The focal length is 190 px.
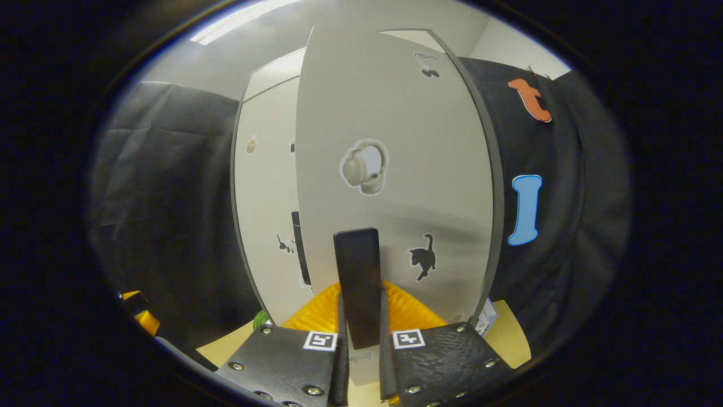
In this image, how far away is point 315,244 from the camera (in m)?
0.149

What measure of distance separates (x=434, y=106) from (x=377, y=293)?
0.660ft

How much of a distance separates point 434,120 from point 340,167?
10.7 cm

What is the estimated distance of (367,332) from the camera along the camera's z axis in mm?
117

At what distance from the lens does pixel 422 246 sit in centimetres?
15.6

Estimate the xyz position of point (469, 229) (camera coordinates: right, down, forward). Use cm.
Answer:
(10.7, 2.5, 15.9)

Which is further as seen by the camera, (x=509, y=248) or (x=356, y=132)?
(x=509, y=248)

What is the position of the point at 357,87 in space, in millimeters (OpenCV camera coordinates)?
(-6, -138, 146)

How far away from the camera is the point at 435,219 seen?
0.156 meters

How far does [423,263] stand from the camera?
0.515ft

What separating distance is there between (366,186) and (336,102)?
0.098m

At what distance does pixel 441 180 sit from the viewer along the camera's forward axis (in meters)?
0.155

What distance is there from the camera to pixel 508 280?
0.557 m

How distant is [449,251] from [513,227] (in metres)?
0.630

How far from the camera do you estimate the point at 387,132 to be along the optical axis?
0.492 feet

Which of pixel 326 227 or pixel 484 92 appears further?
pixel 484 92

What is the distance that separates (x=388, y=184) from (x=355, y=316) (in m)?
0.127

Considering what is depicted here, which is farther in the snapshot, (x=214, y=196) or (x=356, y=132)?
(x=214, y=196)

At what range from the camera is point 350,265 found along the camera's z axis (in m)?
0.117

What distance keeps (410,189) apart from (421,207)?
20mm

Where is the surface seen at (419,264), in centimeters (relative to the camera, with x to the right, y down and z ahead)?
(5.4, 6.0, 15.7)
